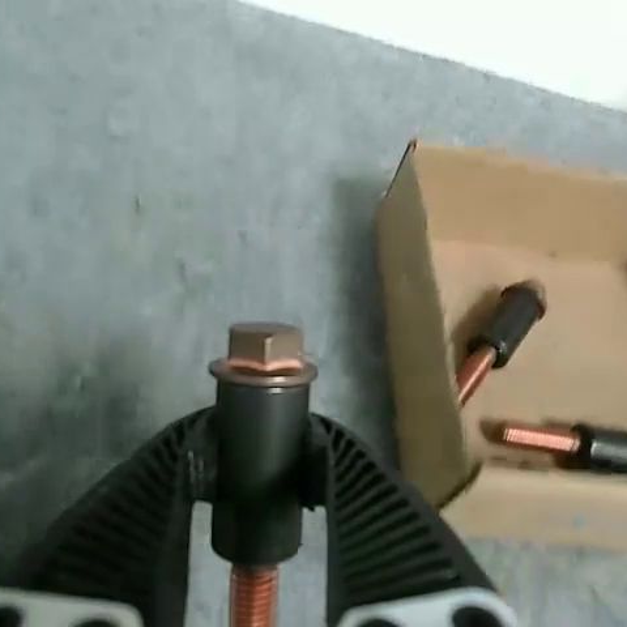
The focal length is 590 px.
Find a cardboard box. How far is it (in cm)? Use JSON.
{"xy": [473, 222], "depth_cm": 28.5}
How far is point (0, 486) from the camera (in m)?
0.19
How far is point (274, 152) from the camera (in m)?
0.32
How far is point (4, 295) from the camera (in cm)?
22.8
